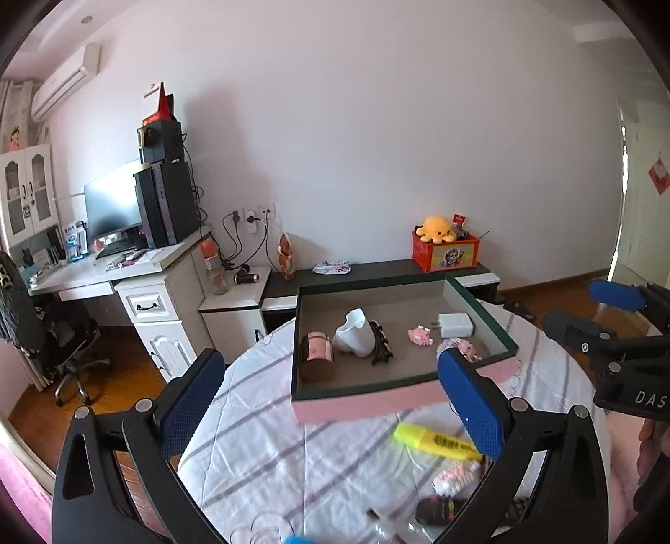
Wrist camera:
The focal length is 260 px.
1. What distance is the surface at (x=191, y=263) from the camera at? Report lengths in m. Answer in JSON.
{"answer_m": 1.05}
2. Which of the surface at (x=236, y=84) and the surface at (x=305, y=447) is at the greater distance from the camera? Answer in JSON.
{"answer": "surface at (x=236, y=84)"}
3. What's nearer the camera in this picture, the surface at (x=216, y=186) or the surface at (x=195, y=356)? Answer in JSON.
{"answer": "surface at (x=195, y=356)"}
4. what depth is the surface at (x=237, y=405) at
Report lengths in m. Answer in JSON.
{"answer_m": 0.29}
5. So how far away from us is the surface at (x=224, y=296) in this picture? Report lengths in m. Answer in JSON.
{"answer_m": 1.15}
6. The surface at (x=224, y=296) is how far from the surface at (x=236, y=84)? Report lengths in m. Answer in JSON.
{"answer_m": 1.09}
